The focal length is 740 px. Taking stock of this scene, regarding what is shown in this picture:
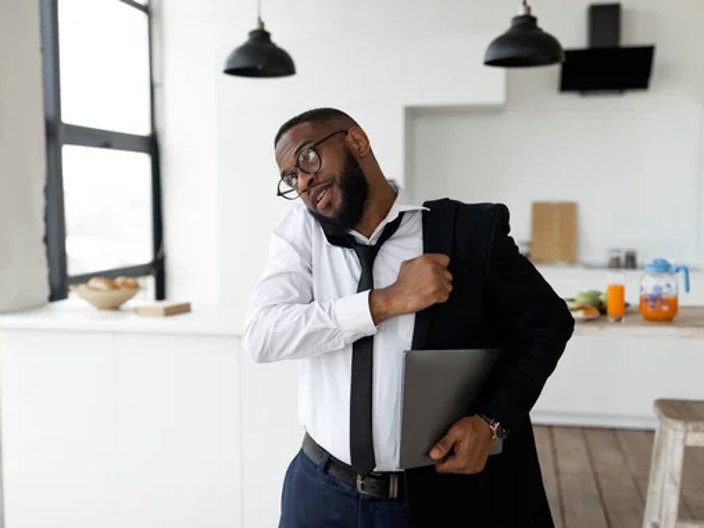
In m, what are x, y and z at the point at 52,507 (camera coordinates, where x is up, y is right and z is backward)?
(-0.84, -1.04, -2.54)

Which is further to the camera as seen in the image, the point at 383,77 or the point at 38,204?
the point at 383,77

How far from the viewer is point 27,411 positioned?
2549 mm

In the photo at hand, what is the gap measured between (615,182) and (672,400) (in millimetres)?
2581

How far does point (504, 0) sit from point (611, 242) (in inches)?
70.9

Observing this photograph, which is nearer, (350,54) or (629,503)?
(629,503)

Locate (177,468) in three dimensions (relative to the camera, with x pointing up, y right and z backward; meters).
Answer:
(-0.68, -0.58, -2.44)

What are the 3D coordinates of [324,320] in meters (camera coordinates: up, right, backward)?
(-0.10, -0.05, -1.33)

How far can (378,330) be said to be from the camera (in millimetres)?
1390

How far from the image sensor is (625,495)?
3486 mm

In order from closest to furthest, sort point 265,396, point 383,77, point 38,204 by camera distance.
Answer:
point 265,396 → point 38,204 → point 383,77

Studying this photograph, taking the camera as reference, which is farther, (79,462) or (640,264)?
(640,264)

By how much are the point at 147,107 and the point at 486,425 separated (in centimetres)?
476

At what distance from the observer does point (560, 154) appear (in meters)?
5.08

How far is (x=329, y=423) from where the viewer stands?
4.70ft

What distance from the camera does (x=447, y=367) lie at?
4.31ft

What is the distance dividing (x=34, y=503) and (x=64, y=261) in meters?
1.77

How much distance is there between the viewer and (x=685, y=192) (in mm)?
4951

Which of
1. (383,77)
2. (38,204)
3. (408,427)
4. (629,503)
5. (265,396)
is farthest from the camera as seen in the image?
(383,77)

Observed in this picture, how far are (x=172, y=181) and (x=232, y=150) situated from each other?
3.18ft

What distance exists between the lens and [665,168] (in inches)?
195

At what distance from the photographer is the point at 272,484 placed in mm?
2395

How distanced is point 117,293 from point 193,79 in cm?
321
